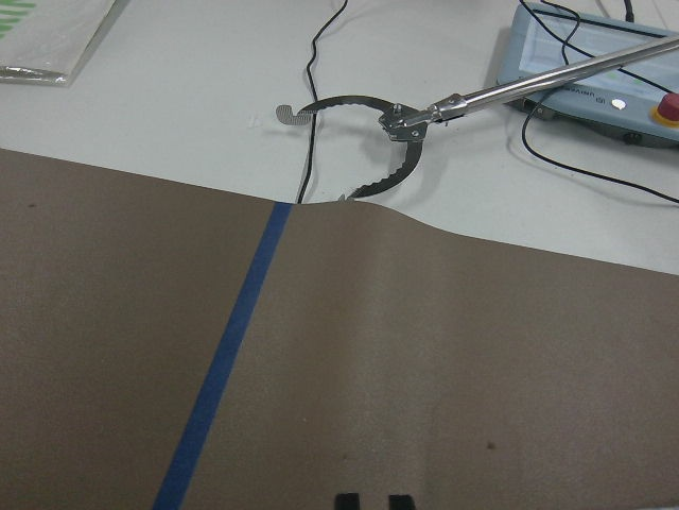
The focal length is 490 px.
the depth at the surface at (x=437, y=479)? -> 19.6 centimeters
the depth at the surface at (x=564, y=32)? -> 60.2 centimeters
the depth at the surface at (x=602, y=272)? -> 26.9 centimeters
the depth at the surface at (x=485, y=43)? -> 64.0 centimeters
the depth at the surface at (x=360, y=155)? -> 48.2 centimeters
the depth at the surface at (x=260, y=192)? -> 44.2 centimeters
